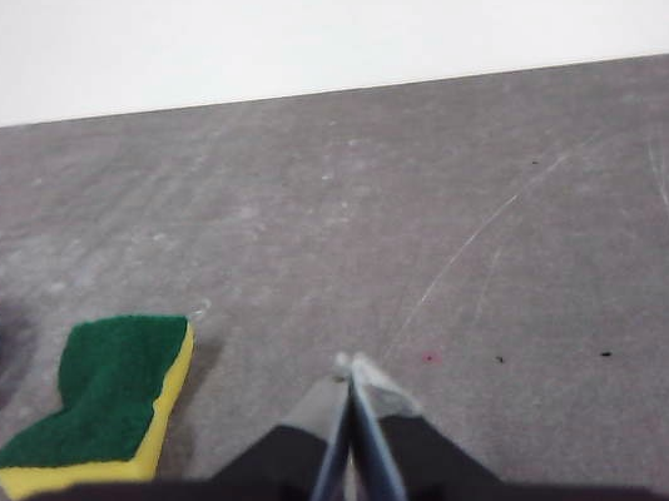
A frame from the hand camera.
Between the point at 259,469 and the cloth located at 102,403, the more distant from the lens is the cloth located at 102,403.
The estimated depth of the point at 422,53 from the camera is 72.7 centimetres.
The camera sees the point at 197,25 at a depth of 74.2 centimetres.
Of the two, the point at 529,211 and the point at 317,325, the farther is the point at 529,211.
